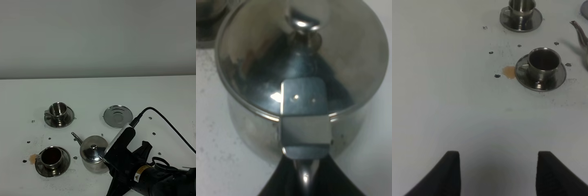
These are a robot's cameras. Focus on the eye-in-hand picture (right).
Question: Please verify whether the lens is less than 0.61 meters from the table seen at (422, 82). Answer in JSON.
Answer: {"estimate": true}

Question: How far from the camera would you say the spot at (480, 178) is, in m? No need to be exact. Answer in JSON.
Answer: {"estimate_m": 0.34}

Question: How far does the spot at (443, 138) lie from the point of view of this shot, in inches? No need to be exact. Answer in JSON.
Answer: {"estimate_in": 15}

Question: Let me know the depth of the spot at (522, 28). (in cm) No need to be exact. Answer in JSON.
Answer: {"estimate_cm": 53}

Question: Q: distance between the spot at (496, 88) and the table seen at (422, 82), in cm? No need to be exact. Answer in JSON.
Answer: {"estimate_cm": 13}

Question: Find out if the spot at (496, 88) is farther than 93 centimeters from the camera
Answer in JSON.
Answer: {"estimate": false}

